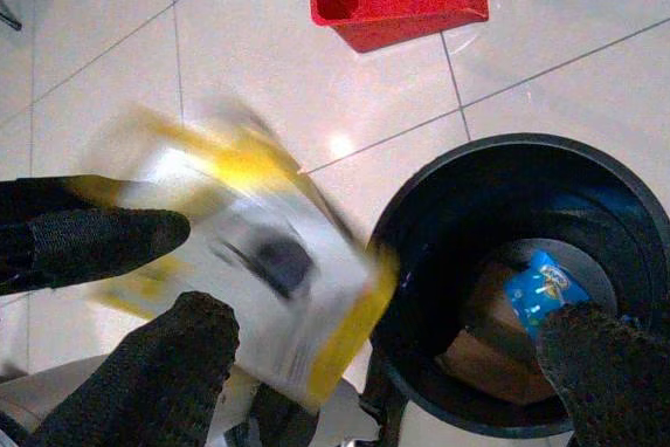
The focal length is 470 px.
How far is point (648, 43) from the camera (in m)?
0.588
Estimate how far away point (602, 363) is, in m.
0.079
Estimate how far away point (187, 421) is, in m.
0.078
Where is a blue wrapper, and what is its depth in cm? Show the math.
Pixel: (540, 289)
Endpoints: (514, 310), (565, 273)
Apparent size = sqrt((565 - 514)^2 + (310 - 273)^2) = 63 px
Physical size ≈ 7.4 cm
Depth = focal length * physical size / apparent size = 470 * 7.4 / 63 = 55.2 cm
